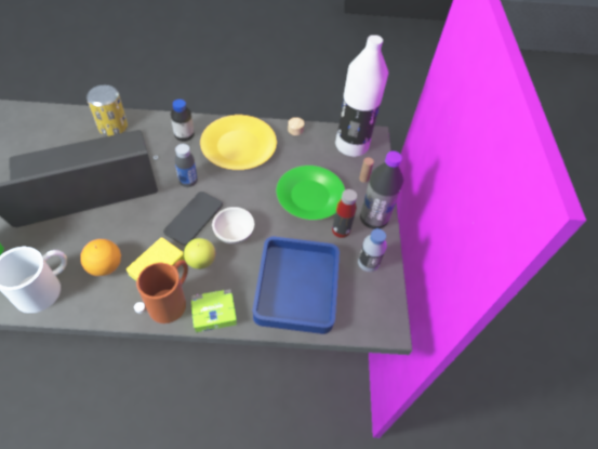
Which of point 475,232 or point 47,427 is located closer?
point 475,232

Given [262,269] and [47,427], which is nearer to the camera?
[262,269]

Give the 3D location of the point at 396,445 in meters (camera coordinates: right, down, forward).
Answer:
(0.308, 0.700, 1.539)

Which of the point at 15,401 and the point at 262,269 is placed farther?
the point at 15,401

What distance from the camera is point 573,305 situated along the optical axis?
186.9 cm

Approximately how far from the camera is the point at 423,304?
43.42 inches

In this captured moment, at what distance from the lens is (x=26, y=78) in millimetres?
2412

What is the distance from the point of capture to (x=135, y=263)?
3.210 ft

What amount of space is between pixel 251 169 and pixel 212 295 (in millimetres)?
367

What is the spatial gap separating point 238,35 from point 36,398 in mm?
2102

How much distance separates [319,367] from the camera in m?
1.66

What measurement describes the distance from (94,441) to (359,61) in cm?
135.6

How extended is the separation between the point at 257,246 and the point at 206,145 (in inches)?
12.59

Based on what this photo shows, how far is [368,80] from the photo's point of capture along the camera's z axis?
1.04 meters

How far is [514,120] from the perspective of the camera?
713 millimetres

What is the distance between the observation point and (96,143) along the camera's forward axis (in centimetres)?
118.7

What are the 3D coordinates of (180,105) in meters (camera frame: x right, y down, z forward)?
(-0.289, -0.289, 1.150)
